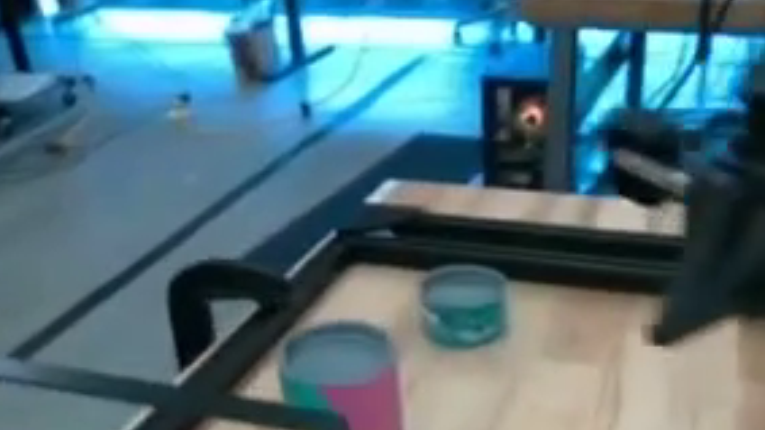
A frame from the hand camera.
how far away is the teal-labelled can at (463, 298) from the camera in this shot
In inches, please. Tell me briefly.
The teal-labelled can at (463, 298) sits 24.2 in from the camera.
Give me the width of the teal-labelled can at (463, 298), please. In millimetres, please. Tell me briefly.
The teal-labelled can at (463, 298) measures 59 mm across.
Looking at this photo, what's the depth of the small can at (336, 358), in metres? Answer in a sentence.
The range from the camera to the small can at (336, 358) is 0.456 m.
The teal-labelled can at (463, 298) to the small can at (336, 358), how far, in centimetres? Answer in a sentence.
The 3D distance between the teal-labelled can at (463, 298) and the small can at (336, 358) comes to 17.9 cm.
